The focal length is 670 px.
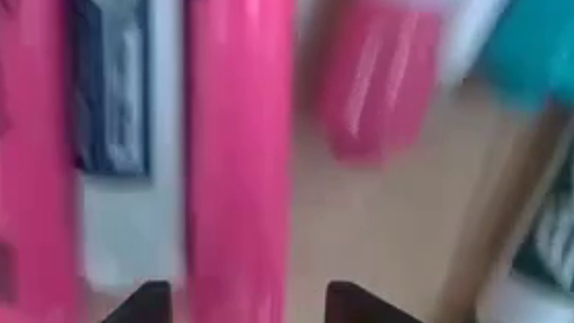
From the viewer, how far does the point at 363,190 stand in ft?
0.431

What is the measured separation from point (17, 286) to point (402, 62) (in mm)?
70

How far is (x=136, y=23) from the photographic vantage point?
0.095 m

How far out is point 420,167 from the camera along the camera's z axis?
13.3 centimetres

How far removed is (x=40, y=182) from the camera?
9.7 centimetres

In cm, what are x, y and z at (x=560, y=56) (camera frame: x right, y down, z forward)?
(4.3, -1.7, 11.5)

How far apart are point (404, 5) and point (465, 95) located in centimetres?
3.2

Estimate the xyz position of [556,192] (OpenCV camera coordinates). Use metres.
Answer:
(0.048, 0.006, 0.128)

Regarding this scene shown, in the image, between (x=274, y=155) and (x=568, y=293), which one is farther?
(x=568, y=293)

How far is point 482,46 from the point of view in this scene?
0.383ft

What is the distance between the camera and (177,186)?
0.105 metres

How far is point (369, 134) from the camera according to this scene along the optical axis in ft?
0.363

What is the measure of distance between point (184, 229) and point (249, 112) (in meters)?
0.022

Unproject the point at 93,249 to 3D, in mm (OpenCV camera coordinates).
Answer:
(-31, 14, 104)

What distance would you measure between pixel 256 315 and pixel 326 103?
0.122 ft

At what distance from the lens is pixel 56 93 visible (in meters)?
0.096

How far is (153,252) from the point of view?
4.16 inches

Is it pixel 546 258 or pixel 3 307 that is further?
pixel 546 258

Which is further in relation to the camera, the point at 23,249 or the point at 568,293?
the point at 568,293

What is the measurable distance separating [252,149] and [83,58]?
0.029 m

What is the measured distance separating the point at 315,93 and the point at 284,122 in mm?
17
